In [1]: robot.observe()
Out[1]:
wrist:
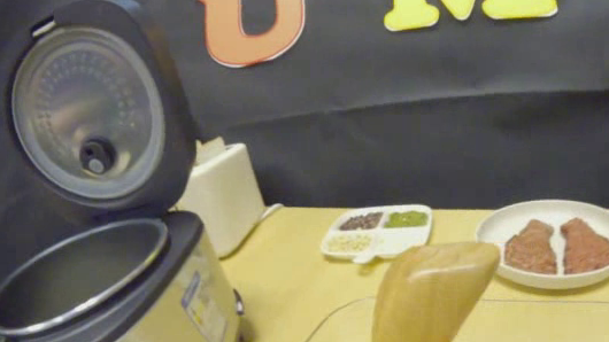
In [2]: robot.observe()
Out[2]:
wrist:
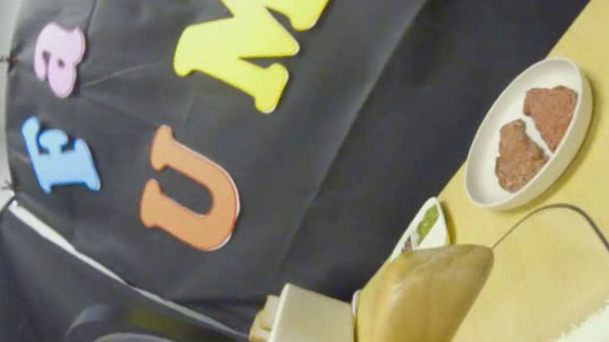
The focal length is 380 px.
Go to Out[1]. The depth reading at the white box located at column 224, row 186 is 64 cm.
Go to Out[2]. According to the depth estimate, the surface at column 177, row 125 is 86 cm from the camera.
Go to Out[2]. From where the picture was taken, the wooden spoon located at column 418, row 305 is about 8 cm away.
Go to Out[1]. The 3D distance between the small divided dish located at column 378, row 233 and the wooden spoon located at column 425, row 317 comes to 47 cm.
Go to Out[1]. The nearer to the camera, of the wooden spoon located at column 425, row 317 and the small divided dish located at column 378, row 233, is the wooden spoon.
